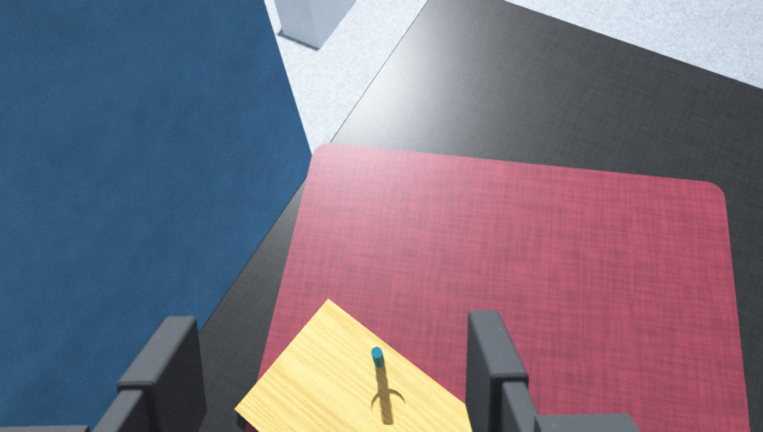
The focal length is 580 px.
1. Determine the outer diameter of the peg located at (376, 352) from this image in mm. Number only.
9
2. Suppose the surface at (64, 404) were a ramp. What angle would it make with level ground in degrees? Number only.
90
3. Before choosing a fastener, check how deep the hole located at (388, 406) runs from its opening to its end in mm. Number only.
3
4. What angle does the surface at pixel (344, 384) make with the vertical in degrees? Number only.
90
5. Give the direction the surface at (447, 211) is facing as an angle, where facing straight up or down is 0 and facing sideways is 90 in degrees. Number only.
0
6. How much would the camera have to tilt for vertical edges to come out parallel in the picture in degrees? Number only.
64
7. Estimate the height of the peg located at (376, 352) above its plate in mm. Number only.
37
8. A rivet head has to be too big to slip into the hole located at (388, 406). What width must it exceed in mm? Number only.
29
